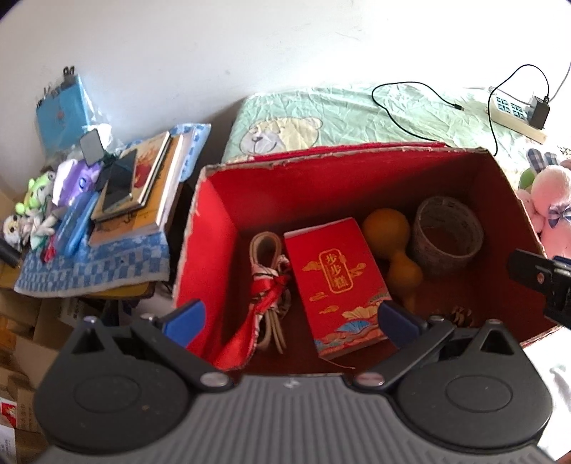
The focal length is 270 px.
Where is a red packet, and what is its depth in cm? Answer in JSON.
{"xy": [342, 286], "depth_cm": 24.6}
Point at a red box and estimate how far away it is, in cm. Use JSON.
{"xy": [238, 202], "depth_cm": 28.0}
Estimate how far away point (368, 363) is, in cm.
23.3
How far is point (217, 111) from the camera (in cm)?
61.5
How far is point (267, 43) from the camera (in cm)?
47.1
